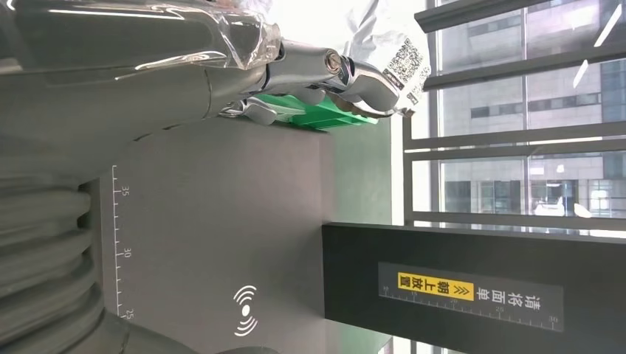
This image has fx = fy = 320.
Measured in 3D, the distance from the spot at (106, 183) to the spot at (121, 169) is 1.3 centimeters.
The spot at (121, 169) appears at a camera distance of 22.2 centimeters.
The z-distance from the camera to the spot at (106, 183) is 21.3 centimeters.
